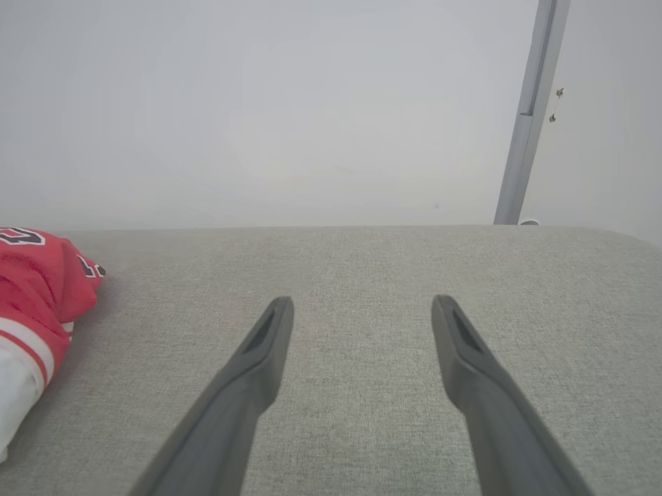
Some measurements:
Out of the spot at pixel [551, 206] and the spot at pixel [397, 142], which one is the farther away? spot at pixel [551, 206]
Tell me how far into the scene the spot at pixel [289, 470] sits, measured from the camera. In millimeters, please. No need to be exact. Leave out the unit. 175
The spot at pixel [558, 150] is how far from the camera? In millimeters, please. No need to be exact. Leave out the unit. 546
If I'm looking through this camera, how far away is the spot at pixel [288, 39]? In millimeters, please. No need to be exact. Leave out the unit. 458
